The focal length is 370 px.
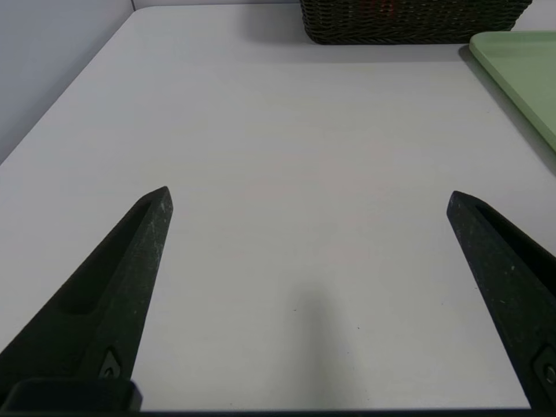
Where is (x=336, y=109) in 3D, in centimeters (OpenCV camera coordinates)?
(5.3, -8.9, 33.6)

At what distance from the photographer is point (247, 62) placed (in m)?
0.416

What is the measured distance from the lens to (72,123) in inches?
13.25

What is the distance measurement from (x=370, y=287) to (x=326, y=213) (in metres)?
0.061

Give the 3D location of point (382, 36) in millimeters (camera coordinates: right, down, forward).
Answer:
(121, -198, 429)

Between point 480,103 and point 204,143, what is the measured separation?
0.251 m

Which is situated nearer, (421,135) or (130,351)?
(130,351)

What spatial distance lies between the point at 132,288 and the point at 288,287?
12.5cm

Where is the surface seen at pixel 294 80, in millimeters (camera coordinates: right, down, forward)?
(17, -130, 380)

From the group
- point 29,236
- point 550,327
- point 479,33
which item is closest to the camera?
point 550,327

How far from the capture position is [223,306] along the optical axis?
0.649 ft

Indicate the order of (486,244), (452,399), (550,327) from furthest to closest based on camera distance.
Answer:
1. (452,399)
2. (486,244)
3. (550,327)

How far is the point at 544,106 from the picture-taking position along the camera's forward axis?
32.4 cm

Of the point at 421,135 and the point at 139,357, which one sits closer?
the point at 139,357

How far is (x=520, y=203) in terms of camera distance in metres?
0.244

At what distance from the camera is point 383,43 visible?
43.7 centimetres

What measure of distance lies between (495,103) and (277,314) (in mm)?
285

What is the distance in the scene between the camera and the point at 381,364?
173 mm

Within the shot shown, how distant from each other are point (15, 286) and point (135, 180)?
0.101 metres

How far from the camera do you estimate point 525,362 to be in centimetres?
8.3

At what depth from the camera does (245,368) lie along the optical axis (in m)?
0.174

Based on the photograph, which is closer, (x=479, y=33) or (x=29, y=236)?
(x=29, y=236)

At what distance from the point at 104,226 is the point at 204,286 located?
8.6cm
